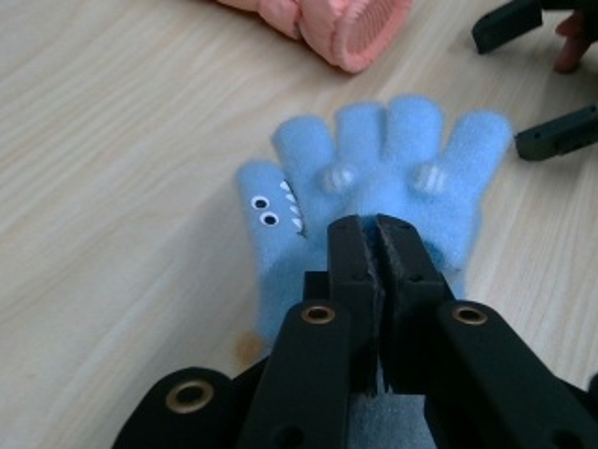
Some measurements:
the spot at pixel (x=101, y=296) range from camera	163 millimetres.
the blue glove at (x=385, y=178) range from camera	138 millimetres.
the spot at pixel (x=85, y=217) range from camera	177 millimetres.
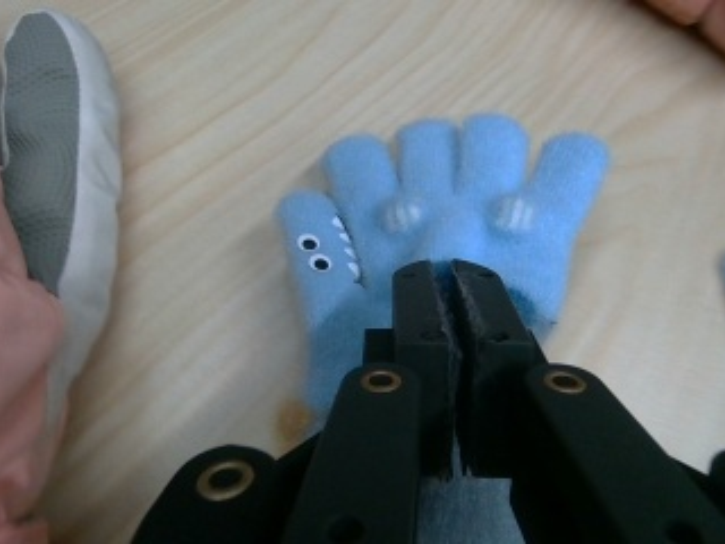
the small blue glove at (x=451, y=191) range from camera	150 millimetres.
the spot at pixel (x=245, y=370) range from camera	136 millimetres.
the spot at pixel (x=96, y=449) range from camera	126 millimetres.
